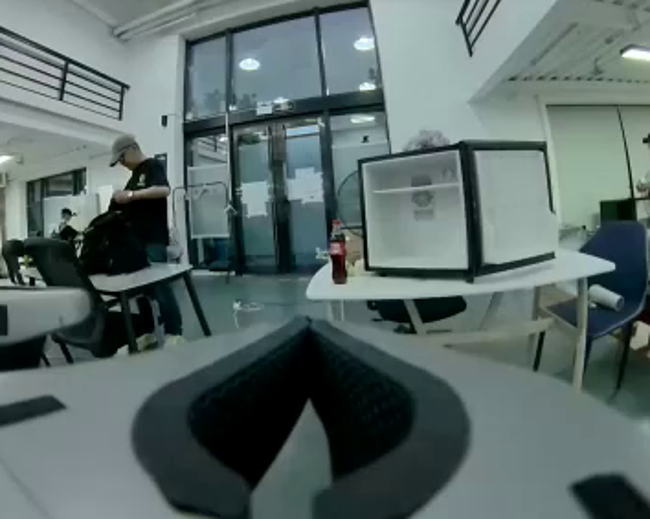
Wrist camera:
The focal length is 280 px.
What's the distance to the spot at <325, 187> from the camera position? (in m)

4.063 m

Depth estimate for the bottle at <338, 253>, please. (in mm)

1060 mm

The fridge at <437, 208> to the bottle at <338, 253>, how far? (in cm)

49.3 cm

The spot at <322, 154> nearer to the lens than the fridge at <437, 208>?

no

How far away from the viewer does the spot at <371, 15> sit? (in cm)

312.8 cm

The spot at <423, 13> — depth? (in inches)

117.4 in

